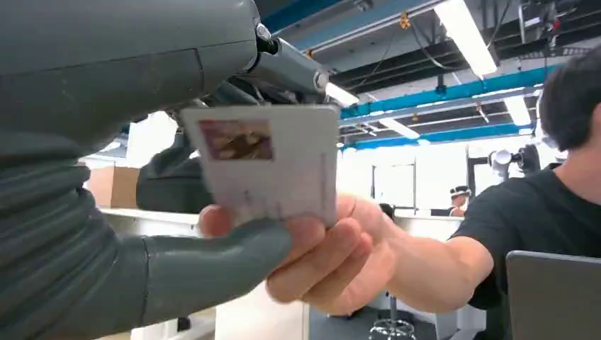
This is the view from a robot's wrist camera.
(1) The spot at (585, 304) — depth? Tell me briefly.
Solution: It's about 16.4 cm away.
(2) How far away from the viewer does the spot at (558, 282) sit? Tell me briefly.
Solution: Roughly 17.2 cm.
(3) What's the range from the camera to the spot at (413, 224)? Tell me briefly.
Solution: Around 270.0 cm.
